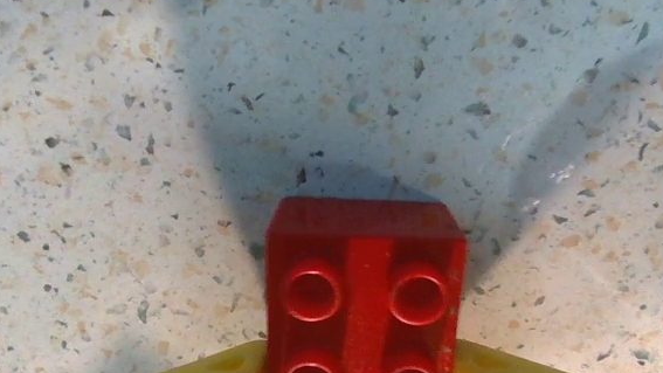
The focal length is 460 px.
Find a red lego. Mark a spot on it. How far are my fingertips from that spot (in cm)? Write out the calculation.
Where the fingertips would meet: at (357, 364), depth ≈ 9.3 cm
Red lego: at (365, 276), depth ≈ 7.6 cm
Ahead = object depth - fingertip depth = 7.6 - 9.3 = -1.7 cm
Right of the fingertips ≈ 0.1 cm
Down from the fingertips ≈ -2.1 cm
Straight-line distance = sqrt(ahead^2 + right^2 + down^2) = sqrt((-1.7)^2 + 0.1^2 + (-2.1)^2) = 2.7 cm
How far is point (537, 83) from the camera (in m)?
0.082
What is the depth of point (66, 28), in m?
0.080
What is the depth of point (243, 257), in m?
0.092
